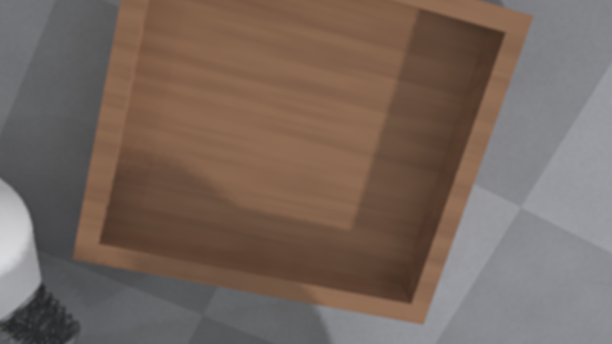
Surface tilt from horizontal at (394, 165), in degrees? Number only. 0
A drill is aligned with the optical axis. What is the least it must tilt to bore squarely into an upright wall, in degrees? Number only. 71
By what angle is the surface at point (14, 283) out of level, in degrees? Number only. 50
